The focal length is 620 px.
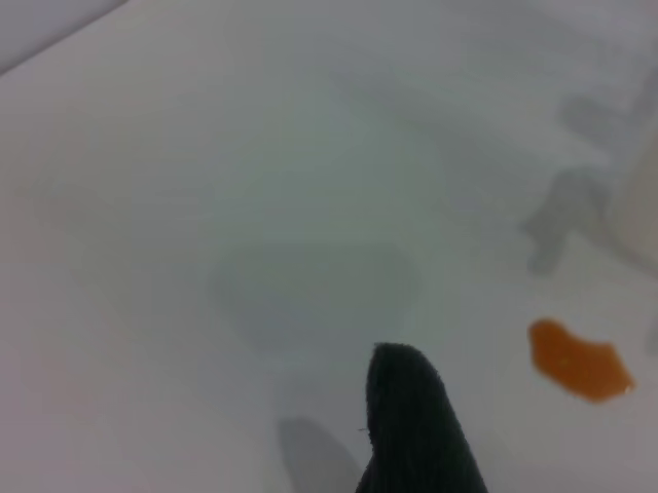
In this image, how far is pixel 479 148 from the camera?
415mm

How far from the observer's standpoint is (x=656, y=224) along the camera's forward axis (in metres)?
0.330

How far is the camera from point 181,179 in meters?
0.350

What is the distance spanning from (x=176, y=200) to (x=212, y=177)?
0.091 ft

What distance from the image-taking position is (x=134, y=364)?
0.270 meters

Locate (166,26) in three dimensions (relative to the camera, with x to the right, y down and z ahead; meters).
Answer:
(-0.111, -0.159, 0.450)

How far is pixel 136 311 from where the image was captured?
0.287m

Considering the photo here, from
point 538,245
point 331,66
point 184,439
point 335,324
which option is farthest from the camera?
point 331,66

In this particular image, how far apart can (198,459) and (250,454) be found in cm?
2.0

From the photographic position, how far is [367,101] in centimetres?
43.0

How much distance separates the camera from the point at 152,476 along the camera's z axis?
0.240 metres

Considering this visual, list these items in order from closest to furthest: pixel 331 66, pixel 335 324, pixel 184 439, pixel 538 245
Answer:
pixel 184 439, pixel 335 324, pixel 538 245, pixel 331 66

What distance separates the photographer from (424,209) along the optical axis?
1.206 ft

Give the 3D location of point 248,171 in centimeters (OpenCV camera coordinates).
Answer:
(-4.3, -4.6, 36.3)

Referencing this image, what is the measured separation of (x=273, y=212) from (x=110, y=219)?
3.34 inches

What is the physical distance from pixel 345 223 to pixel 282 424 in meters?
0.126

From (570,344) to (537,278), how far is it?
44mm

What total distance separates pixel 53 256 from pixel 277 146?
0.477 feet

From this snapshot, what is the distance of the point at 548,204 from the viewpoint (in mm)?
388

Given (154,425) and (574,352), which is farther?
(574,352)

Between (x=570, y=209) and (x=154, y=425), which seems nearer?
(x=154, y=425)

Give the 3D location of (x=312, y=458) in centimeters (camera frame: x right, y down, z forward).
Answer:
(-0.4, 8.5, 25.5)

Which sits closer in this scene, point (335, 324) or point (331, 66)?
point (335, 324)
